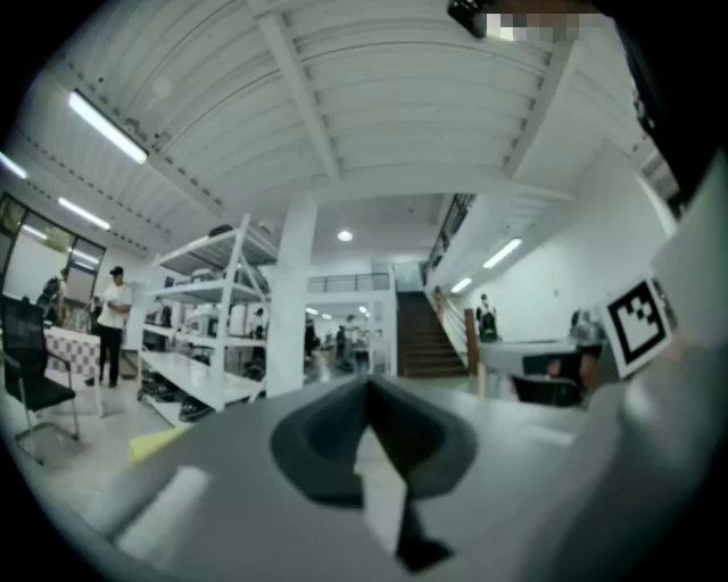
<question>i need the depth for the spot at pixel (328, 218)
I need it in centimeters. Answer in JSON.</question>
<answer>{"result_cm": 645.6}</answer>
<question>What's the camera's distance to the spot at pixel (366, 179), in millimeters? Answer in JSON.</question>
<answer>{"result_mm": 1660}</answer>
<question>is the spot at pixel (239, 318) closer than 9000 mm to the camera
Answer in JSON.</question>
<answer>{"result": true}</answer>
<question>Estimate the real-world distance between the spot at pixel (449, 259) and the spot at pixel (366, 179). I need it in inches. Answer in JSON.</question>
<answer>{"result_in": 120.1}</answer>
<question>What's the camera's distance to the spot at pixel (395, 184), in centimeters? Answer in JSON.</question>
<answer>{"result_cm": 161.2}</answer>
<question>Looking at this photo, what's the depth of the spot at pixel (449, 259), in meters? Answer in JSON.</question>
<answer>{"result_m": 3.877}</answer>
